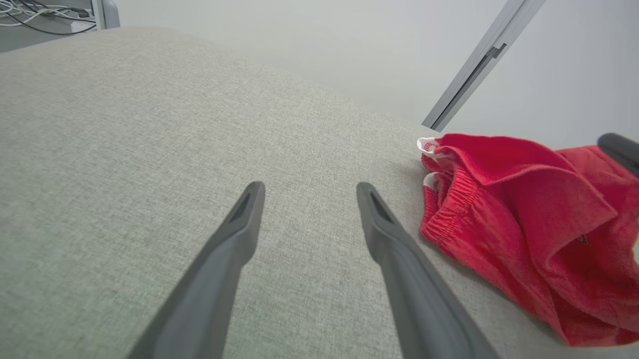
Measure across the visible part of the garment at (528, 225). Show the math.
Real size: about 12.6 cm
Opposite edges: (528, 141), (528, 311)
Size in pixels = 311 - 141 = 170 px
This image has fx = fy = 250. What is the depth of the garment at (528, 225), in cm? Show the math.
Distance from the camera = focal length * real size / size in pixels = 250 * 12.6 / 170 = 18.5 cm
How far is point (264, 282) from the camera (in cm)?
14.4
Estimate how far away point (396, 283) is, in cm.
6.5
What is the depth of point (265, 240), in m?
0.162
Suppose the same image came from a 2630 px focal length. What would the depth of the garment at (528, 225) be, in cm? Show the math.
Distance from the camera = focal length * real size / size in pixels = 2630 * 12.6 / 170 = 194.9 cm
